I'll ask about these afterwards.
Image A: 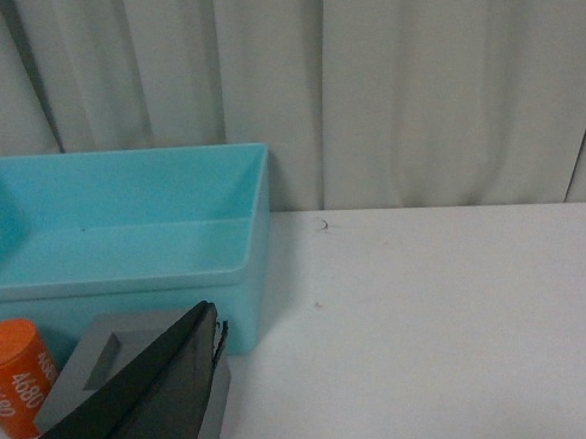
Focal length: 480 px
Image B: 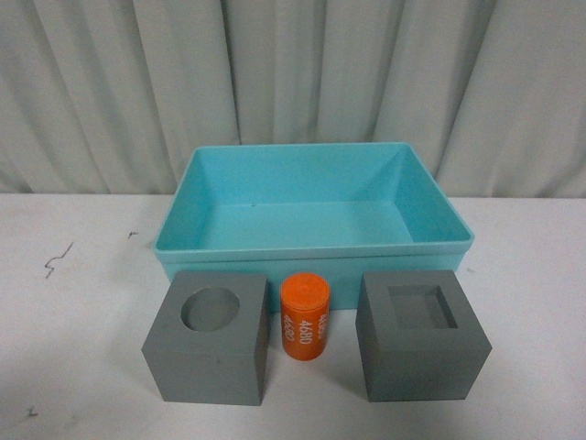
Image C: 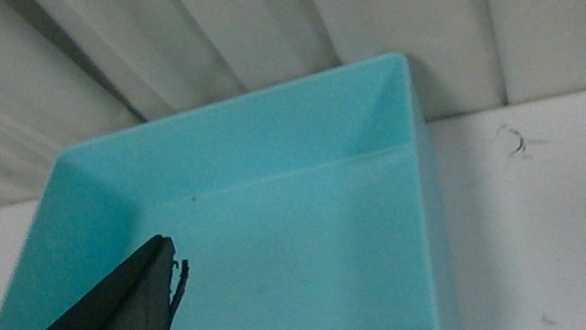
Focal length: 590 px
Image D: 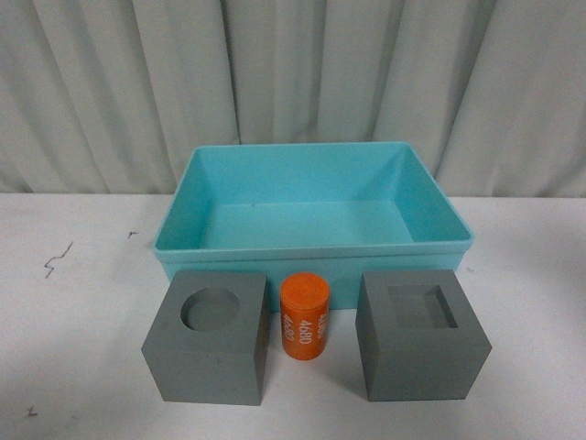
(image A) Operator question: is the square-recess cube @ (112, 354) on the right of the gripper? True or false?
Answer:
False
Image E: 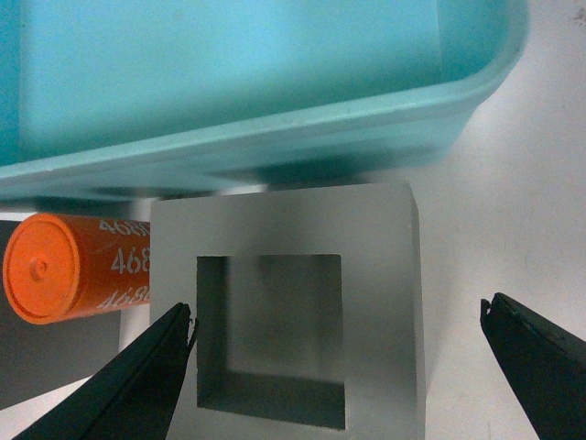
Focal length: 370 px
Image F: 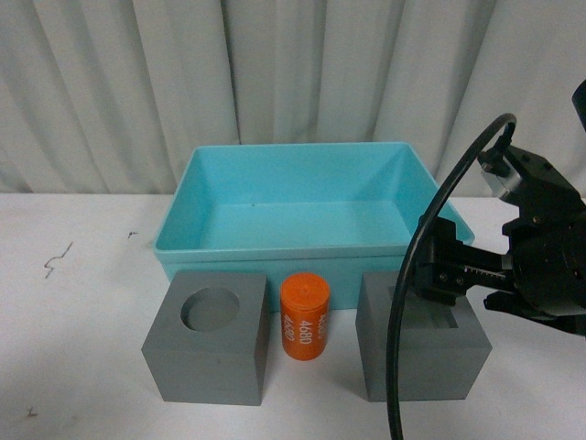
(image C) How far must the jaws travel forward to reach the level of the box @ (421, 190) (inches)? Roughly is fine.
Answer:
8
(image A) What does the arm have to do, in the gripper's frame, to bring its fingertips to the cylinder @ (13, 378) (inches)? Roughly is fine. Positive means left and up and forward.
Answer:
[9, -8, 6]
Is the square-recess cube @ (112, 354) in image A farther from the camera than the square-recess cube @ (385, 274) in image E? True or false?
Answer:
True
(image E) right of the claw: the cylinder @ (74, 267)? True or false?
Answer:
False
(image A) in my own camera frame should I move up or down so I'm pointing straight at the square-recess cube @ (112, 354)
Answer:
down
